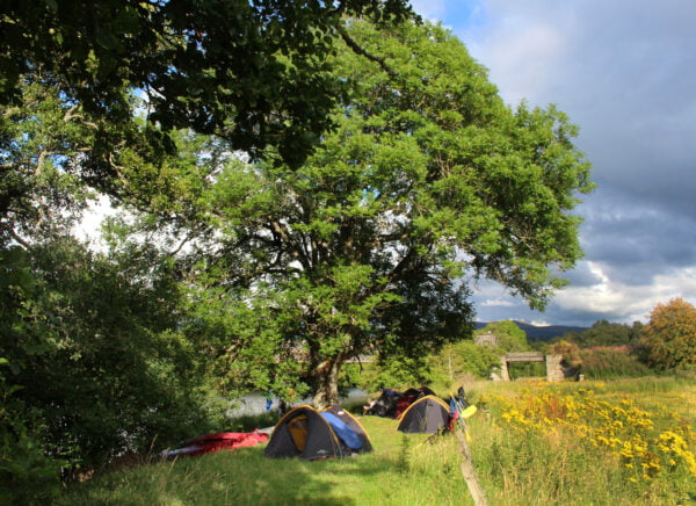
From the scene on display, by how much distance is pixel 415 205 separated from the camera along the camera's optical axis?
13.5 metres

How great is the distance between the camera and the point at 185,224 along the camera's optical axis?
14.6 metres

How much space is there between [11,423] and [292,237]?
13834 millimetres

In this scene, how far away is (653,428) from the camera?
7.40 metres

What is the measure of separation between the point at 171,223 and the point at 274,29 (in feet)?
40.7

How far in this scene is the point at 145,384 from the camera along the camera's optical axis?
8.64m

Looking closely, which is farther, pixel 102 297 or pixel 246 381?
pixel 246 381

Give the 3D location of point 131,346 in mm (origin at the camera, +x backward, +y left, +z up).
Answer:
(-7984, 3868, -1670)

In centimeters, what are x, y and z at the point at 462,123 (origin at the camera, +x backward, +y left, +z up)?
(-1491, -382, 432)

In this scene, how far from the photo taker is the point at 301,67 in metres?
4.05

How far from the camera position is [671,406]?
10328 millimetres

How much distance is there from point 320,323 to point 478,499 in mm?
10736

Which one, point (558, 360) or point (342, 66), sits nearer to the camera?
point (342, 66)

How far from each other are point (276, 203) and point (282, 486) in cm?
839

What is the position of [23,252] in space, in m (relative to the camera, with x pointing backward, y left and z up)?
(-2.56, 1.86, 0.00)

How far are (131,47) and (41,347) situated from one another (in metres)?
2.69

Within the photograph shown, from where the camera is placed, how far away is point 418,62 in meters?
14.5

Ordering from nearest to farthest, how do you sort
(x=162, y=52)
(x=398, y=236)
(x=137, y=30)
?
(x=137, y=30)
(x=162, y=52)
(x=398, y=236)

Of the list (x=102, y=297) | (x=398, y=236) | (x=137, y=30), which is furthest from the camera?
(x=398, y=236)

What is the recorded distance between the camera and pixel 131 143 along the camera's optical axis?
462 inches

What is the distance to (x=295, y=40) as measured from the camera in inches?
155

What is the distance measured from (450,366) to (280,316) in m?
35.5

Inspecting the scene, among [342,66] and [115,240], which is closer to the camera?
[115,240]
